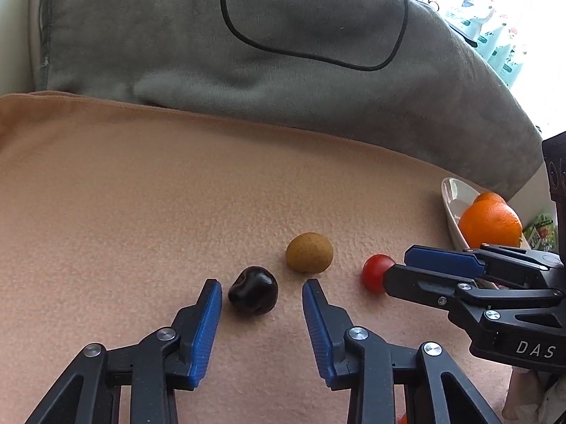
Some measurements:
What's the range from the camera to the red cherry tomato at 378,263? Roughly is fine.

15cm

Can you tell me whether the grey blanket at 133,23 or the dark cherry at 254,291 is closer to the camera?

the dark cherry

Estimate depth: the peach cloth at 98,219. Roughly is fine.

13cm

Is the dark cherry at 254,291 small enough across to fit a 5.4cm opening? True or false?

true

